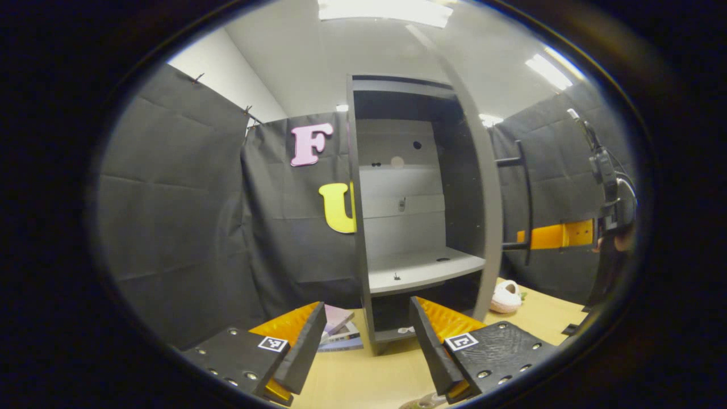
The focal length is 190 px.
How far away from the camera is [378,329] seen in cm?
44.3

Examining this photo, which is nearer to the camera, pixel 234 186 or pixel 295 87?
pixel 234 186

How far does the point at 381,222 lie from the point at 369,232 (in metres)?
0.064

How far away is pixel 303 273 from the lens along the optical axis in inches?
35.55

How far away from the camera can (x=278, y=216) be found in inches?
36.90

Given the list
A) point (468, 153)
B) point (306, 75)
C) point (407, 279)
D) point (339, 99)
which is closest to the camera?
point (407, 279)

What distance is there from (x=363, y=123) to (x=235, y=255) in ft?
3.221

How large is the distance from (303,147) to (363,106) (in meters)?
0.628

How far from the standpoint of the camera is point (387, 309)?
0.567 meters

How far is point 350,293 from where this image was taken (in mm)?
911

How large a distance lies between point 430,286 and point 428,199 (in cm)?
42.9

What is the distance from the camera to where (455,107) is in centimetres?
48.9

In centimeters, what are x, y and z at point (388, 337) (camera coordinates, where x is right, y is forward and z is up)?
(7.7, 39.6, -43.4)

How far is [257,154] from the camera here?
992 mm

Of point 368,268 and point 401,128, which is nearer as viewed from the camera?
point 368,268

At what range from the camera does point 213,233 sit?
663mm

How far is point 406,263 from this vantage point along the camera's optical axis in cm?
56.5

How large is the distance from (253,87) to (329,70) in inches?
36.95

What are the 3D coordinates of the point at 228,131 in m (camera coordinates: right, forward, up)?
(-0.829, 0.800, 0.524)

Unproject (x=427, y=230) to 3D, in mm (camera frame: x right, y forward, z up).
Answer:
(269, 712, -113)

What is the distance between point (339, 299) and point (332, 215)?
54.5 centimetres

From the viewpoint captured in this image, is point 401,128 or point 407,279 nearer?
point 407,279

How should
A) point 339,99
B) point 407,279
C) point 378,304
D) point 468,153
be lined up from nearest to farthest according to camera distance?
point 407,279, point 468,153, point 378,304, point 339,99
